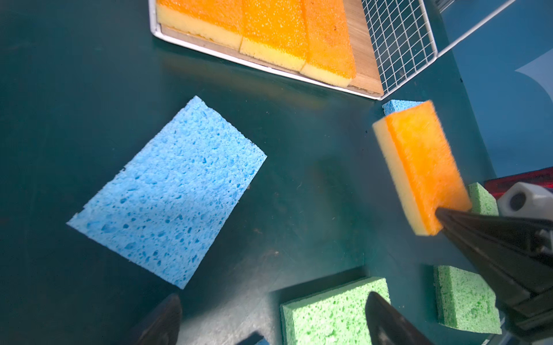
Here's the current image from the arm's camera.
Prompt: What is the depth value of the green sponge located at (329, 313)?
A: 3.3 centimeters
B: 5.7 centimeters
C: 16.5 centimeters
D: 9.7 centimeters
Response: C: 16.5 centimeters

Prompt: Which is closer: the blue sponge located at (170, 191), point (475, 204)?
A: point (475, 204)
B: the blue sponge located at (170, 191)
Response: B: the blue sponge located at (170, 191)

Prompt: How long would a straight line from point (270, 56) to the green sponge located at (329, 313) be?
A: 10.9 centimeters
B: 49.7 centimeters
C: 23.2 centimeters
Response: C: 23.2 centimeters

Prompt: Find the difference in distance from the camera, point (473, 91) versus point (148, 277).
A: 37.2 centimeters
B: 121.7 centimeters
C: 220.1 centimeters
D: 67.3 centimeters
Response: A: 37.2 centimeters

Prompt: If I drew a straight line from point (112, 300) to the blue sponge located at (170, 191), how long would it be?
A: 4.3 centimeters
B: 7.2 centimeters
Response: B: 7.2 centimeters

Prompt: Say which is nearer to the lens: point (305, 322) or point (270, 56).
A: point (305, 322)
B: point (270, 56)
Response: A: point (305, 322)

Prompt: I'm wondering how far point (305, 322) is from point (475, 204).
A: 27.3 centimeters
B: 39.7 centimeters
Response: B: 39.7 centimeters

